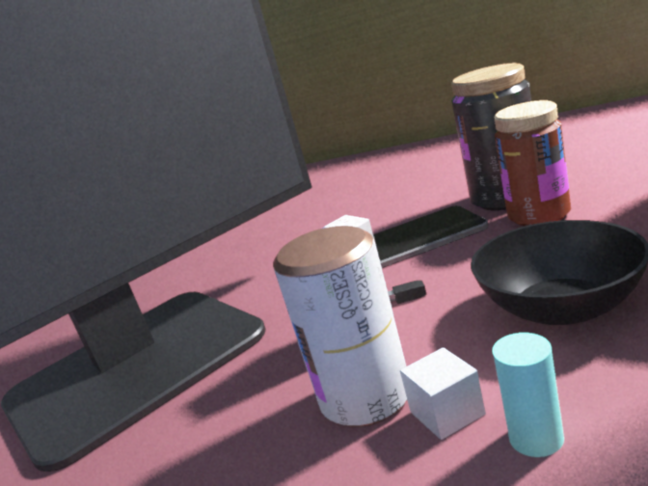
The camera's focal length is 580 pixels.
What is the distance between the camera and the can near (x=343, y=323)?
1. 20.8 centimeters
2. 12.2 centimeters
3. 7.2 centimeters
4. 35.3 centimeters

4

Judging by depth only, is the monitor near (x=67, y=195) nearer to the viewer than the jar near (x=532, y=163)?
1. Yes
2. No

1

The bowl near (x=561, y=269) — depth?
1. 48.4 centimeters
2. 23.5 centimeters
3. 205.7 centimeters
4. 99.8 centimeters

1

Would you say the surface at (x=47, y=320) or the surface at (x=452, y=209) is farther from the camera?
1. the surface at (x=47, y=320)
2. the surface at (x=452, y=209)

2

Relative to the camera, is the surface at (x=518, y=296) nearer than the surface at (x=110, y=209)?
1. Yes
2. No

1

